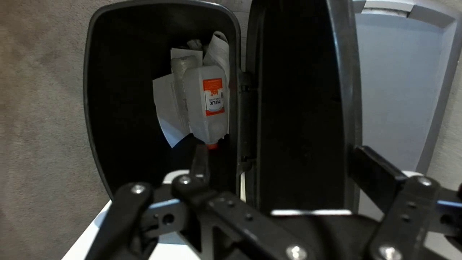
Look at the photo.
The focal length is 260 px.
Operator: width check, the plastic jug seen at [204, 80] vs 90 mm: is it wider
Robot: Yes
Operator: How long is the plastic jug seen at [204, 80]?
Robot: 249 mm
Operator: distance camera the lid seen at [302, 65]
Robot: 289 mm
